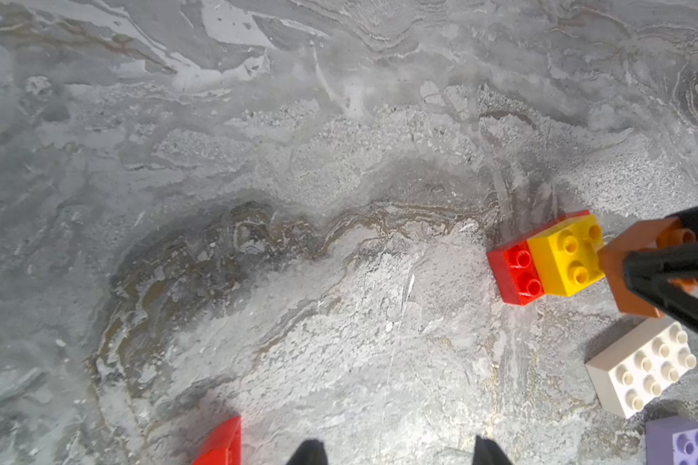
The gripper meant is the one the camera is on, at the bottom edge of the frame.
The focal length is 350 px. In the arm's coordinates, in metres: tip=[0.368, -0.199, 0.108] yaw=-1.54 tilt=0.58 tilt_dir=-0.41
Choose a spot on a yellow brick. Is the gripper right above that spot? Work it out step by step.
Yellow brick: pixel (565, 247)
Spot straight below the gripper: (352, 374)
Offset right in the image ≈ 0.105 m
Offset up in the image ≈ 0.064 m
Image right, in the arm's axes = (cos(yaw), sin(yaw)) = (cos(-1.54), sin(-1.54)) = (0.031, -1.000)
Image up, in the arm's axes = (-sin(yaw), cos(yaw)) = (1.000, 0.031)
Move = offset right × image right + offset up × image up = 0.105 × (0.031, -1.000) + 0.064 × (1.000, 0.031) = (0.067, -0.103) m
Goal = tip + move = (0.368, -0.199) + (0.067, -0.103) = (0.435, -0.302) m
Length of the move = √(0.067² + (-0.103)²) = 0.123 m
Lined up (within 0.02 m)? 0.123 ≥ 0.02, so no
